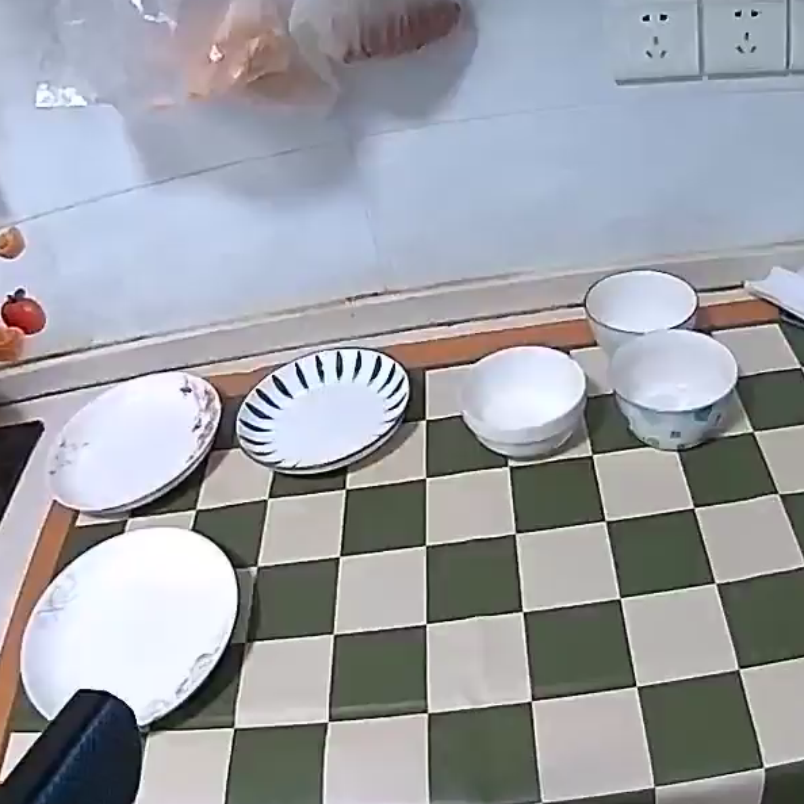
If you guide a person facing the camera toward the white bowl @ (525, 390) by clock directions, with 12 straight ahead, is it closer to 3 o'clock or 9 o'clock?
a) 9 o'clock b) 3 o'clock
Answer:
a
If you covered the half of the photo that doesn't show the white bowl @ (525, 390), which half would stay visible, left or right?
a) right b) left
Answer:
a
